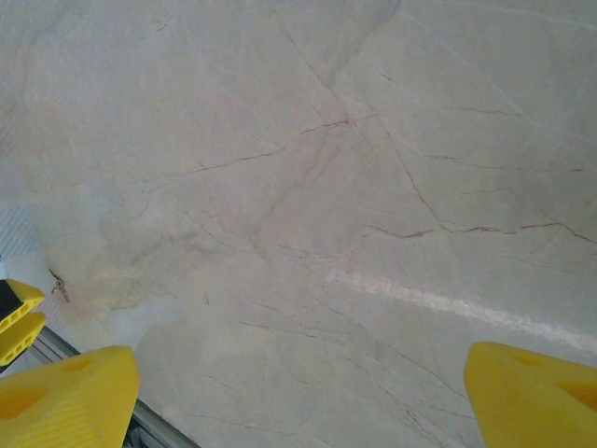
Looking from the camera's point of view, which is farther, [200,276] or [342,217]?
[200,276]

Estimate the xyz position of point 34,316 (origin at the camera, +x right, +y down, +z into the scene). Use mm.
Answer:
(-304, 108, 426)

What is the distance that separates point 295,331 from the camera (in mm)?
206

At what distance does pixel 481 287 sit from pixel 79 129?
308 mm

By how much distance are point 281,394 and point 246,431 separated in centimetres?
6.7

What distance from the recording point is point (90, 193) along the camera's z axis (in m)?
0.315

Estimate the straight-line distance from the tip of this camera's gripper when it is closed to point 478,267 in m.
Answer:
0.081

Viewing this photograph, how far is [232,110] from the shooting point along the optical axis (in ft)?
0.614

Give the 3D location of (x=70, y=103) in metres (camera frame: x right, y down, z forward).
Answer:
(-0.180, -0.098, 0.292)

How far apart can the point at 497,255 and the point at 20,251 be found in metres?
0.586

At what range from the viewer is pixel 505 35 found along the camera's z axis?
110 mm

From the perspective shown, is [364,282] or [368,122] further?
[364,282]

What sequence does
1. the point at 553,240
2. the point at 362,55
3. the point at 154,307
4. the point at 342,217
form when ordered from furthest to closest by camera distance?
1. the point at 154,307
2. the point at 342,217
3. the point at 362,55
4. the point at 553,240

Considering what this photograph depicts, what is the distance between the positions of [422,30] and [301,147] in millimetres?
67

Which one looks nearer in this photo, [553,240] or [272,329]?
[553,240]

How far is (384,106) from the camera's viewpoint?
0.456ft

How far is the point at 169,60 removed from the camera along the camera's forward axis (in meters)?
0.206

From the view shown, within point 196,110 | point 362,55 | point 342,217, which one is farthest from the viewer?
point 196,110

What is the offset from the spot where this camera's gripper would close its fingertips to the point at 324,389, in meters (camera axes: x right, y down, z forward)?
(0.015, 0.058, 0.113)

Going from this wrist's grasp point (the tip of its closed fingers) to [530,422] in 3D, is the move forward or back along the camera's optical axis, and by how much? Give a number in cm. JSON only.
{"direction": "back", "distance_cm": 2.4}

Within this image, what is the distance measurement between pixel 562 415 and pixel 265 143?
0.497 feet

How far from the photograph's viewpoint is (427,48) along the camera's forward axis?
12.4 centimetres

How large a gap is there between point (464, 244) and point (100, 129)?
26.4 cm

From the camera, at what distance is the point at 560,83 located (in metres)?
0.106

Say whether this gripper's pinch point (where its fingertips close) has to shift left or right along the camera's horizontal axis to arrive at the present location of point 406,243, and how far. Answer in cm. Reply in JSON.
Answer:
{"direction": "right", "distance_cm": 4.4}

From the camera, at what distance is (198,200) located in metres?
0.226

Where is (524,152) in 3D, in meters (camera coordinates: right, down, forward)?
(0.074, -0.023, 0.116)
